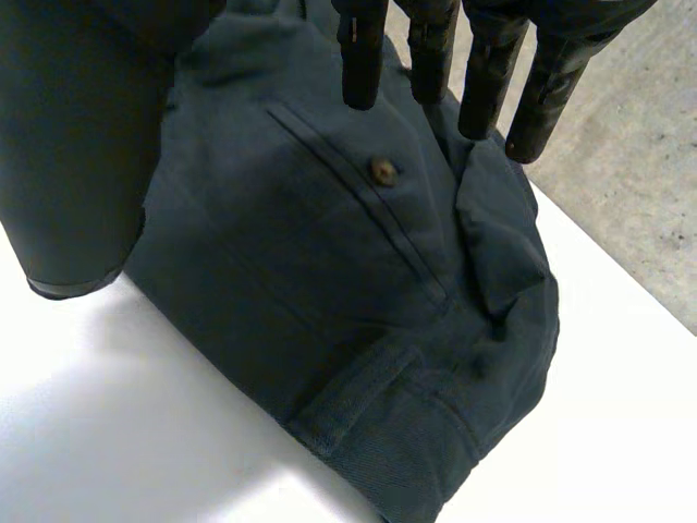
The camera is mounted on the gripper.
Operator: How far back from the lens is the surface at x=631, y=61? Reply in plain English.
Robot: I'd estimate 58 centimeters.
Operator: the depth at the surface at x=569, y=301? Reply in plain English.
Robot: 36 centimeters.
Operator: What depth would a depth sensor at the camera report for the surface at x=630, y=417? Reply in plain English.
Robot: Approximately 27 centimeters.
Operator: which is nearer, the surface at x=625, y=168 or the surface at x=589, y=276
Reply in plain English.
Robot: The surface at x=589, y=276 is in front.
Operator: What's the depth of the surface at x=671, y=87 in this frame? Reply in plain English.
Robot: Looks like 55 centimeters.
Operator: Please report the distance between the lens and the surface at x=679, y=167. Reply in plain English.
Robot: It's 56 centimeters away.
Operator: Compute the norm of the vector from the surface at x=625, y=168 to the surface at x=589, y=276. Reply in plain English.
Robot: 23 centimeters or so.
